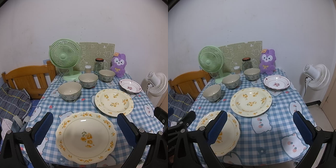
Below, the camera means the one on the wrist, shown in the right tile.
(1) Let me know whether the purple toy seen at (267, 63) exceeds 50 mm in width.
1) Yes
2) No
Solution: 1)
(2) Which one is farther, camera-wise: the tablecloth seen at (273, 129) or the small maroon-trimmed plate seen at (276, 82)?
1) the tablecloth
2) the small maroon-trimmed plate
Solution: 2)
